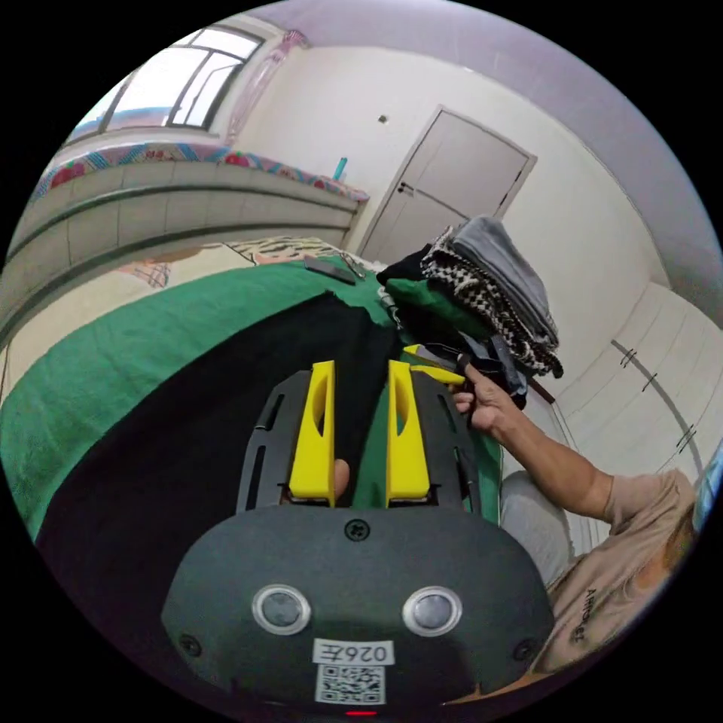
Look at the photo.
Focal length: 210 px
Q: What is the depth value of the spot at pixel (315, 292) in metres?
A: ~0.526 m
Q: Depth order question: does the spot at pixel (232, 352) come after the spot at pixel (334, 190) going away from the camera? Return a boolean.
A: false
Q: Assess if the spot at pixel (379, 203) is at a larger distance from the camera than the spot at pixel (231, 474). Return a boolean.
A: true
